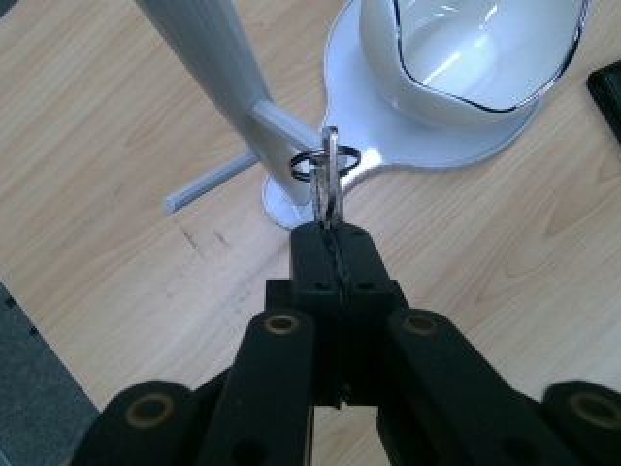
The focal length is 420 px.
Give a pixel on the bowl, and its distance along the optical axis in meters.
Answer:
(464, 49), 0.325 meters

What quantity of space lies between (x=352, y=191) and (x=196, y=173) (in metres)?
0.13

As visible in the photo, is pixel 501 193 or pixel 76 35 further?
pixel 76 35

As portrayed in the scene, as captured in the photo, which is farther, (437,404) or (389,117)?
(389,117)

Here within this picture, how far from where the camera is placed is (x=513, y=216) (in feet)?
1.07

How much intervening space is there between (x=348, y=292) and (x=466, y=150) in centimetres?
27.1

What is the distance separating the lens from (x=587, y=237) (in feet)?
1.05

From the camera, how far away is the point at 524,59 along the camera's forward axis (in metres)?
0.30

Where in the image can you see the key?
(328, 183)

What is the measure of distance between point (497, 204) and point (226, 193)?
211 mm

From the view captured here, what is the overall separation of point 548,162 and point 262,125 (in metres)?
0.27

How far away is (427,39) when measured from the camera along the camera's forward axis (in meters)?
0.32

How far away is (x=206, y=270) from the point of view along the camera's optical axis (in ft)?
1.10

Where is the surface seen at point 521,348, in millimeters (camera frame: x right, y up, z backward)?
(152, -84, -315)

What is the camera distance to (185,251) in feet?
1.10

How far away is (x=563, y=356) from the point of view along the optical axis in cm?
31.2

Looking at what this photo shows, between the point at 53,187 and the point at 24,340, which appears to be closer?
the point at 53,187

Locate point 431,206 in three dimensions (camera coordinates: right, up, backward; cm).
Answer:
(9.2, 2.0, -33.0)

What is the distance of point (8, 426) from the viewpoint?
37.44 inches
